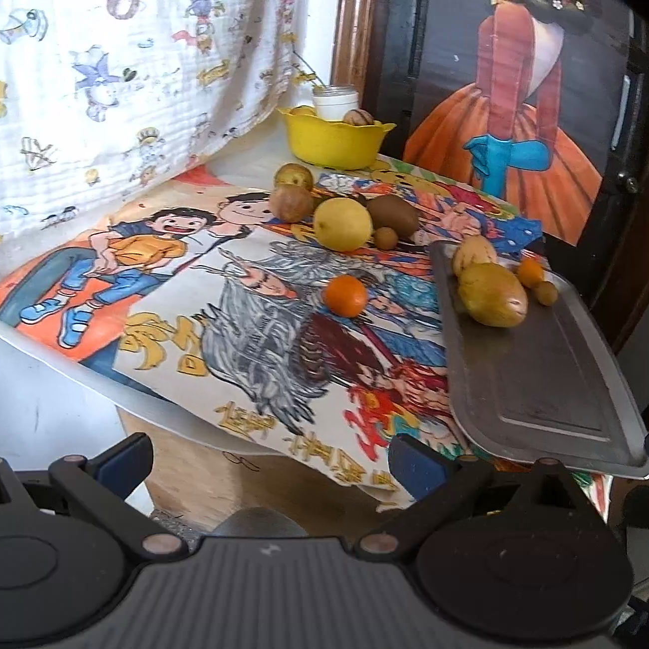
Pulling the bright cartoon-printed cloth at (11,118) to centre it in the picture: is the trailing edge its right or left side?
(1) right
(2) left
Answer: 2
Which way should a virtual pan shift the view, left or right, so that the bright cartoon-printed cloth at (11,118) drifts toward the centre?
(1) right
(2) left
Answer: 2
